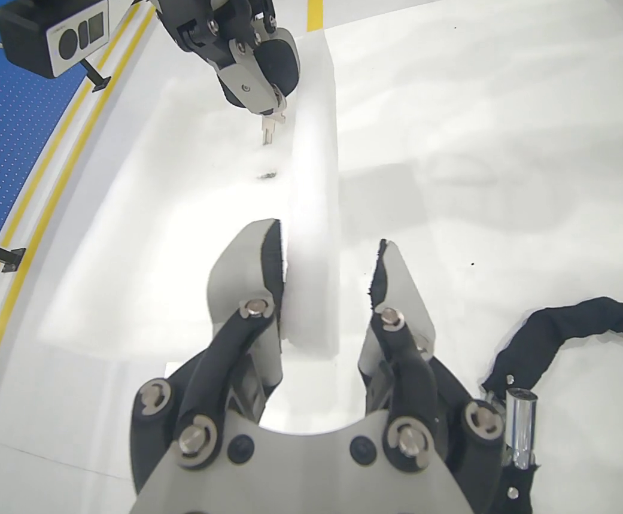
- lens-to-key at 267,128 distance (centimetres): 21
- pixel 397,424 distance from viewpoint (centimetres): 6
- pixel 64,230 depth value (centimetres): 148
